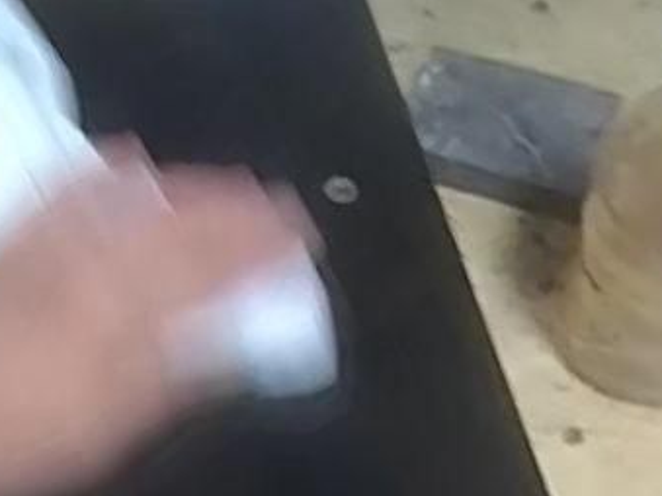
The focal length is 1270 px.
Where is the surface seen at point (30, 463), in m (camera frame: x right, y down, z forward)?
(-0.096, 0.068, 0.415)

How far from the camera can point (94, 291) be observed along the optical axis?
43.4 centimetres

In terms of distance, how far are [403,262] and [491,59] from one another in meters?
0.228

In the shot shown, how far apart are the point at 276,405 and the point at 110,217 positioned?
8.9cm

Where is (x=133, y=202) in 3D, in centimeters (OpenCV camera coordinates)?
(-7.1, -1.7, 45.9)

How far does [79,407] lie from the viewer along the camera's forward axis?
421 mm

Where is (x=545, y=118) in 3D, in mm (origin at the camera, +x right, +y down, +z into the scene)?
(107, -65, 628)

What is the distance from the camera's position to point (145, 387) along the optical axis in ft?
1.408

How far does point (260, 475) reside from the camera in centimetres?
44.6

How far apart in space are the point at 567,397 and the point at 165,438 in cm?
21.2

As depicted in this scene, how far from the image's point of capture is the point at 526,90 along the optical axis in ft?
2.121

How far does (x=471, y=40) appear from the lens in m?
0.681

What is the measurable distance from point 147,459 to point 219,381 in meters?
0.034

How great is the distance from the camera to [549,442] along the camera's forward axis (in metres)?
0.556

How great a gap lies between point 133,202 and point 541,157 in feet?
0.750

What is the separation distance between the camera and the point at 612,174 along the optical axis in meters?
0.465

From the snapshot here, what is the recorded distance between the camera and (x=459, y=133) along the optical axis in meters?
0.622
